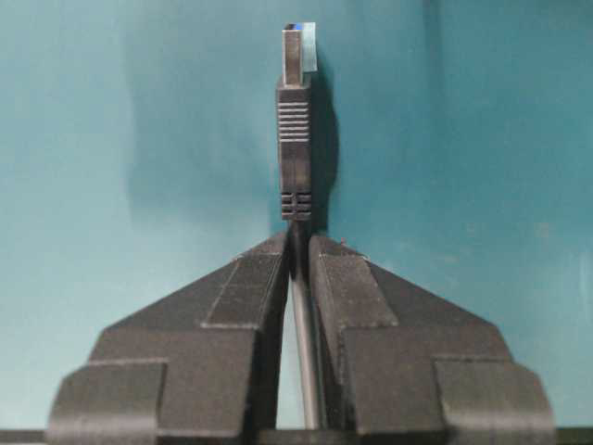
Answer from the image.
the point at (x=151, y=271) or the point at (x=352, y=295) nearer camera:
The point at (x=352, y=295).
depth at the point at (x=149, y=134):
15.5 cm.
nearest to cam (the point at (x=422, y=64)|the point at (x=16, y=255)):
The point at (x=422, y=64).
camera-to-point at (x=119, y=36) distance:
14.6 cm.
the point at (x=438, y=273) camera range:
16.2 cm.
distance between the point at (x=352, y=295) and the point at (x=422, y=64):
6.8 cm.
